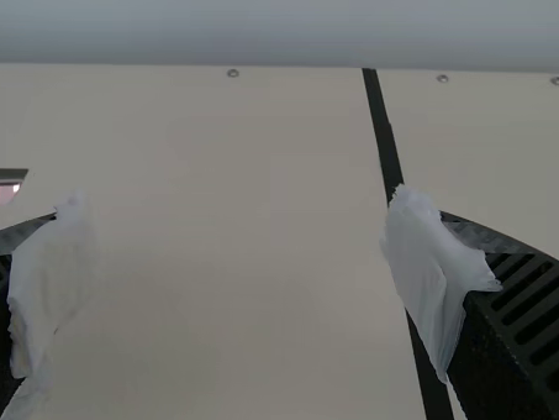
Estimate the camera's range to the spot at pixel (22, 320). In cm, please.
~8.5 centimetres
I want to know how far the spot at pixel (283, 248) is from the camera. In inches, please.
~16.4 inches
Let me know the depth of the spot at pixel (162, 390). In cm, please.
~33.0 centimetres
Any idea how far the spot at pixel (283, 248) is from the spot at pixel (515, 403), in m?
~0.347 metres
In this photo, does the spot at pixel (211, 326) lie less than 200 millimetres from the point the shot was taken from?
no
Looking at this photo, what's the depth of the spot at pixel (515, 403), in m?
~0.071 metres
